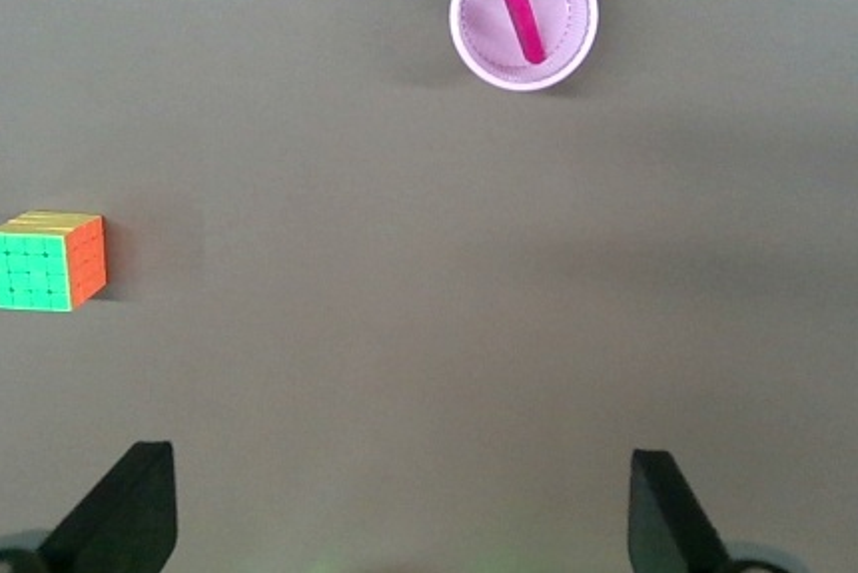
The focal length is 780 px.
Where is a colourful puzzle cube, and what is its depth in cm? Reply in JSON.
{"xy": [48, 264], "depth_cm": 55.9}
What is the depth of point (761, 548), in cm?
66.9
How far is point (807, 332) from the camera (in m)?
0.619
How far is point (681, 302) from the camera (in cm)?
61.5
